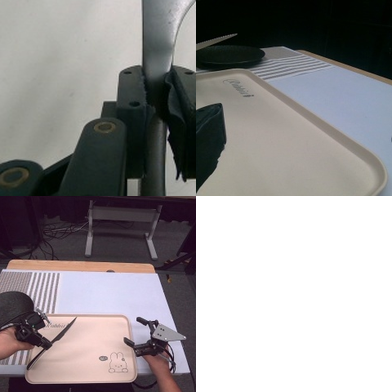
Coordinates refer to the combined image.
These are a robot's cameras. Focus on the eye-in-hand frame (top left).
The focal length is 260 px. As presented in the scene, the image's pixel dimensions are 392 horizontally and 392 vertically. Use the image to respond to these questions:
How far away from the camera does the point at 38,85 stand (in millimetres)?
162

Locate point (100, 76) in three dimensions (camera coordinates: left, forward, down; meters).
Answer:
(-0.002, 0.169, -0.014)

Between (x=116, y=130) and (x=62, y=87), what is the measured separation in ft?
0.316

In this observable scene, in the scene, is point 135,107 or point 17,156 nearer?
point 135,107

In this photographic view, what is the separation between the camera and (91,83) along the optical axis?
169 millimetres

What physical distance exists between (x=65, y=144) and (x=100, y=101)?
35mm

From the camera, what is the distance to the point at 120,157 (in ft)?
0.206

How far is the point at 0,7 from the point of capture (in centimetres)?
15.6

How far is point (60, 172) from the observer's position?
2.83 inches

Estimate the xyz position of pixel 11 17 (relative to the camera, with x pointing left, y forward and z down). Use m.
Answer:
(0.049, 0.157, -0.047)

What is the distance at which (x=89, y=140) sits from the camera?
0.070 metres

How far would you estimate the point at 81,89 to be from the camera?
0.167m

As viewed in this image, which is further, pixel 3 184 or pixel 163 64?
pixel 163 64

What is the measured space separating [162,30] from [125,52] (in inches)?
2.99

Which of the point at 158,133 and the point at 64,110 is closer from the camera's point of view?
the point at 158,133

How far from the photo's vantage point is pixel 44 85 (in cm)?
16.3

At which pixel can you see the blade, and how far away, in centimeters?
[171,10], 9.3 centimeters
